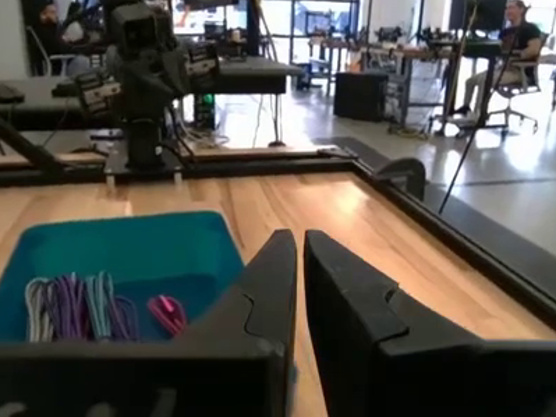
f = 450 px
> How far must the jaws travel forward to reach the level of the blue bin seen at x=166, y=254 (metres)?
0.328
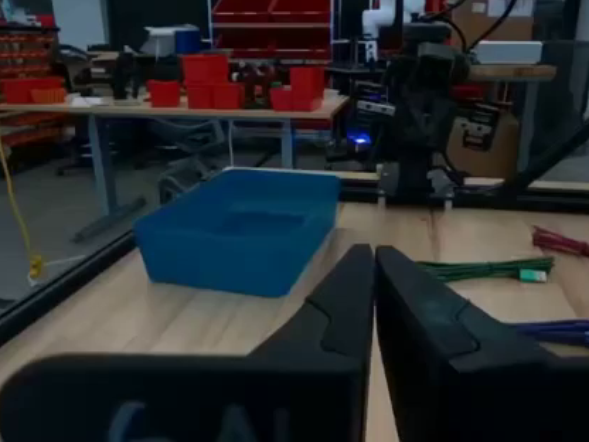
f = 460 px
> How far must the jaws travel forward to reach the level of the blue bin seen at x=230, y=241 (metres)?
0.331
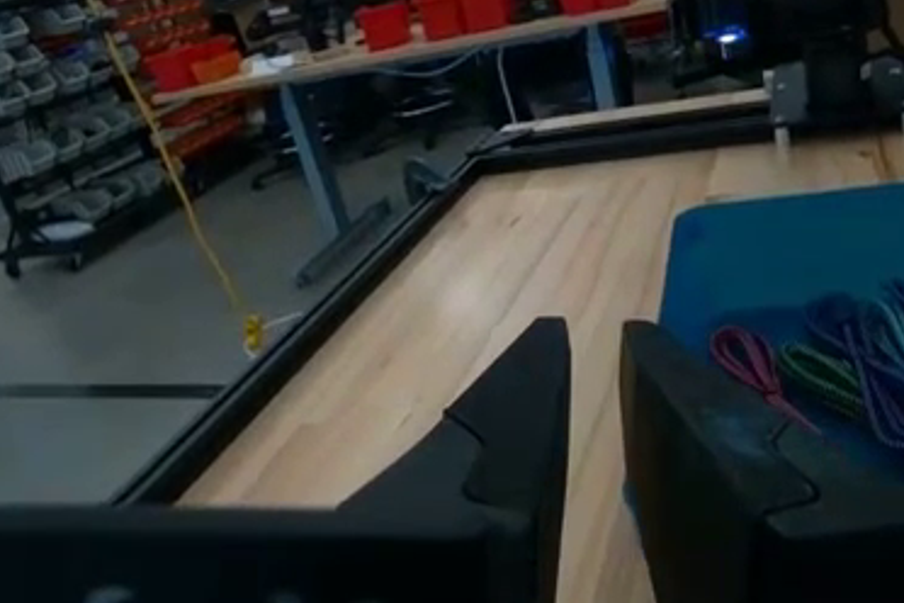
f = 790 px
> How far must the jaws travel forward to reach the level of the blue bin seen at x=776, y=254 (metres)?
0.311
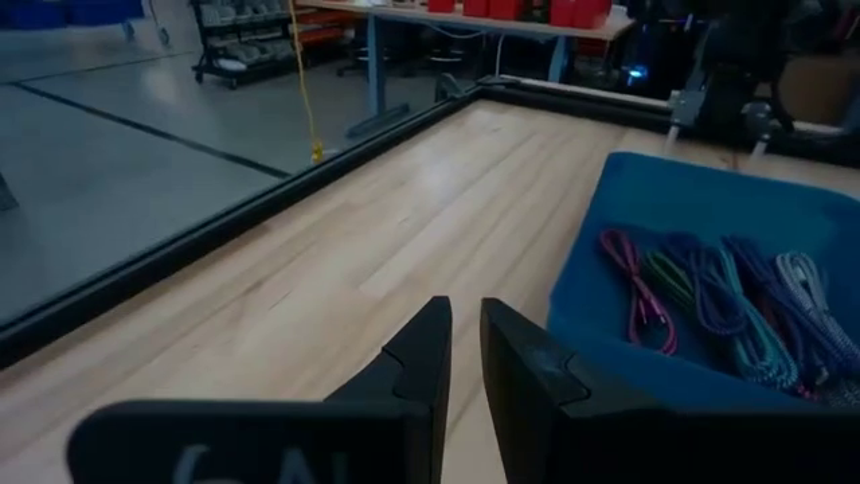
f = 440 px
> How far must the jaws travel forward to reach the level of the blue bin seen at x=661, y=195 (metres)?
0.276
